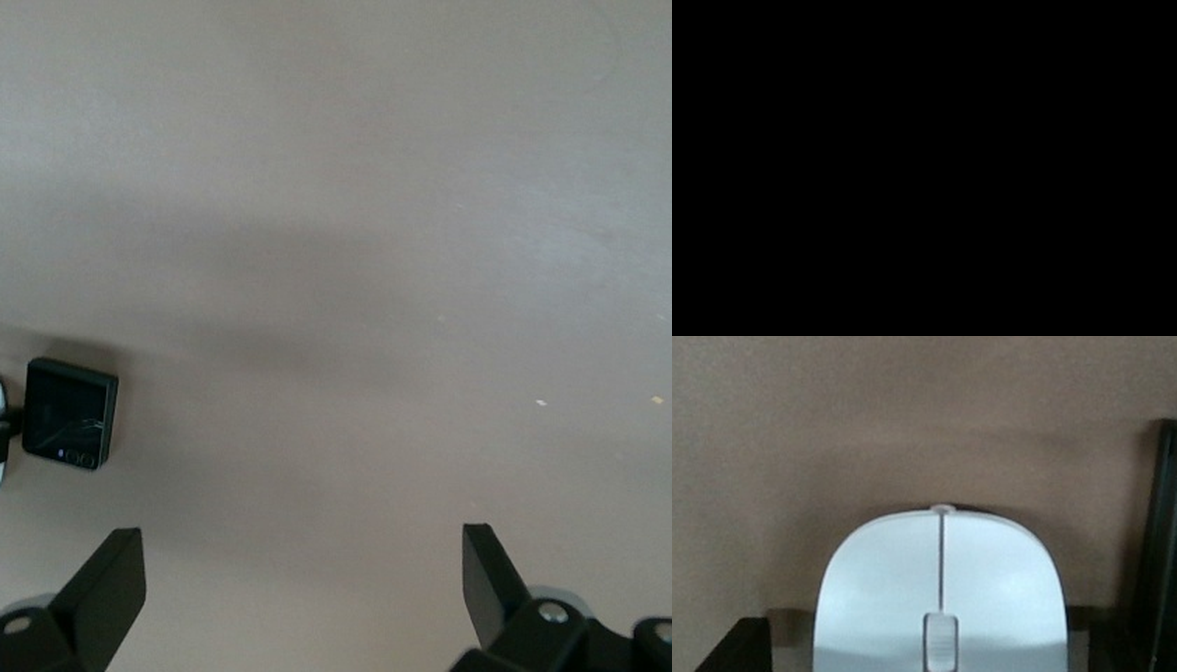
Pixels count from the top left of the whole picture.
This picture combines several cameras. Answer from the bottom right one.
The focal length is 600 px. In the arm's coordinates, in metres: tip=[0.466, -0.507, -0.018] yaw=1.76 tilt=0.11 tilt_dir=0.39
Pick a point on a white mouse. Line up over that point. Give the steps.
White mouse: pixel (939, 658)
Going straight down, the gripper lands at: (929, 660)
Gap right in the picture ≈ 0.004 m
Gap up in the picture ≈ 0.022 m
Picture right, in the arm's axes = (cos(yaw), sin(yaw)) = (cos(1.76), sin(1.76)) = (-0.188, 0.982)
Picture up, in the arm's axes = (-sin(yaw), cos(yaw)) = (-0.982, -0.188)
Move = gap right × picture right + gap up × picture up = 0.004 × (-0.188, 0.982) + 0.022 × (-0.982, -0.188) = (-0.022, 0.000) m
New position = tip + move = (0.466, -0.507) + (-0.022, 0.000) = (0.444, -0.507) m
Length of the move = √((-0.022)² + 0.000²) = 0.022 m
Already lined up (within 0.02 m)? 0.022 ≥ 0.02, so no
